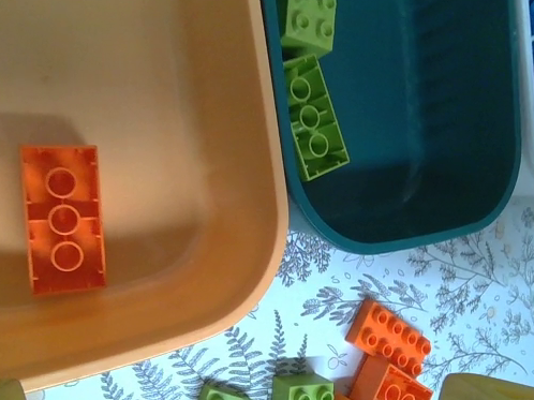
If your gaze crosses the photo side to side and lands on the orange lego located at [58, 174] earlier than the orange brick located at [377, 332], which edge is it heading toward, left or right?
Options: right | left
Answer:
right
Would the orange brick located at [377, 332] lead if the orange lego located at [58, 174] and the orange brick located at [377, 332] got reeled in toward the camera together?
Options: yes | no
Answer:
no
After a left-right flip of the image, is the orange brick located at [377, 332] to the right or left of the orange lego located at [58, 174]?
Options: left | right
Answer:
left
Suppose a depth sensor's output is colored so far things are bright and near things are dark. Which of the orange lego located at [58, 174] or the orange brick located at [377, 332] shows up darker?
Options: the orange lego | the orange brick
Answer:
the orange lego
